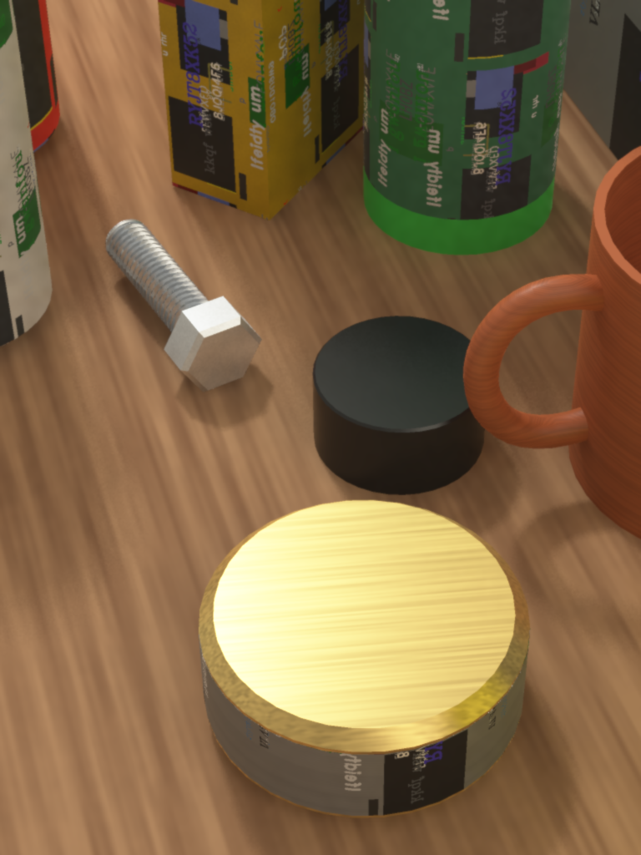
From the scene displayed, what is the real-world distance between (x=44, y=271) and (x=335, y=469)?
121mm

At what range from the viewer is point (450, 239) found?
638 millimetres

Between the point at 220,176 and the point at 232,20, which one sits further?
the point at 220,176

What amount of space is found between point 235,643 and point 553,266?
222 mm

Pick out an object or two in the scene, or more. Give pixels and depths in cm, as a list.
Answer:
- mug (601,358): 52.2 cm
- can (364,657): 46.8 cm

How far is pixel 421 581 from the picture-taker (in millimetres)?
486

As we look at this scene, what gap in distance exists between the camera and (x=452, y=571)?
48.8 cm

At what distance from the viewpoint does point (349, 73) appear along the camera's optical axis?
0.670 meters

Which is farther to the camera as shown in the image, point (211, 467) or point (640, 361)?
point (211, 467)

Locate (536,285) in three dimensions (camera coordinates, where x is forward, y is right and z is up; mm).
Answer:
(508, 58, 38)

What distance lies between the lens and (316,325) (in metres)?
0.616

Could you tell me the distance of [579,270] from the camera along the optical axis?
63.5 centimetres

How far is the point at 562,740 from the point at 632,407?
0.307ft

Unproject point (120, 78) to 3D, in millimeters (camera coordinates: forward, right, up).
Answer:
(725, -77, 135)

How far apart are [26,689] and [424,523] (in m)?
0.116

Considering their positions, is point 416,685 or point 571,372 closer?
point 416,685

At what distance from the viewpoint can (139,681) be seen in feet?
1.665

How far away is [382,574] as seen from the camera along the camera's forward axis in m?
0.488
